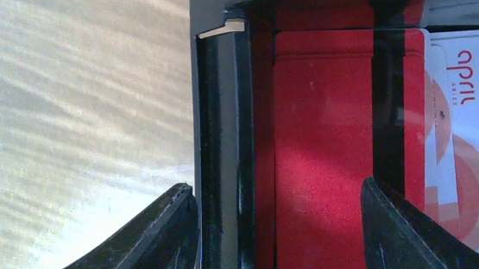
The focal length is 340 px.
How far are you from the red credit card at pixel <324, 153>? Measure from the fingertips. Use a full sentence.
Measured from the fingertips, the red credit card at pixel <324, 153> is 26 millimeters away.
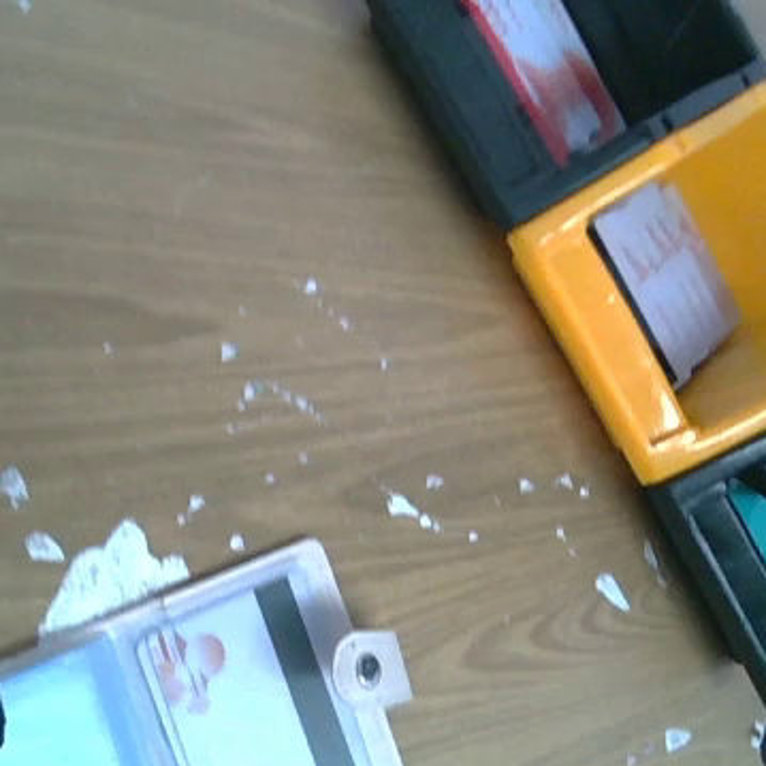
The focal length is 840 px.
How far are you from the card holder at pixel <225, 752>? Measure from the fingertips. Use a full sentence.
Measured from the fingertips, the card holder at pixel <225, 752> is 161 millimeters away.
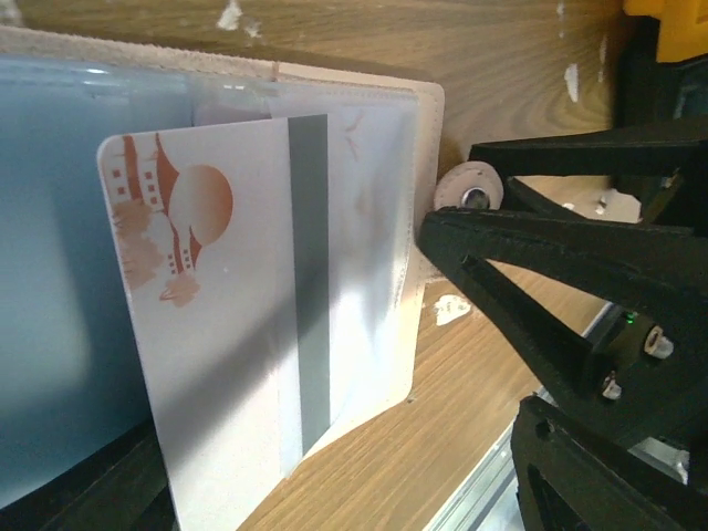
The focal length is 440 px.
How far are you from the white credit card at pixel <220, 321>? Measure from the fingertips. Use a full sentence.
Measured from the fingertips, the white credit card at pixel <220, 321> is 38 millimeters away.
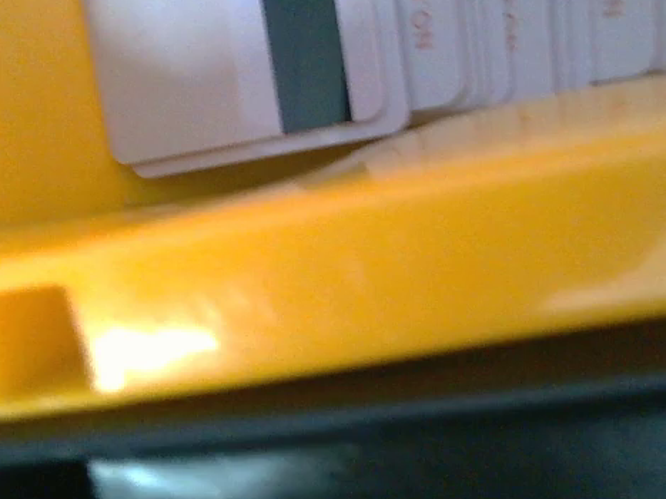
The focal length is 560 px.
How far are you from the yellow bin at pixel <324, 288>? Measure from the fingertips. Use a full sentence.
Measured from the fingertips, the yellow bin at pixel <324, 288> is 73 millimeters away.
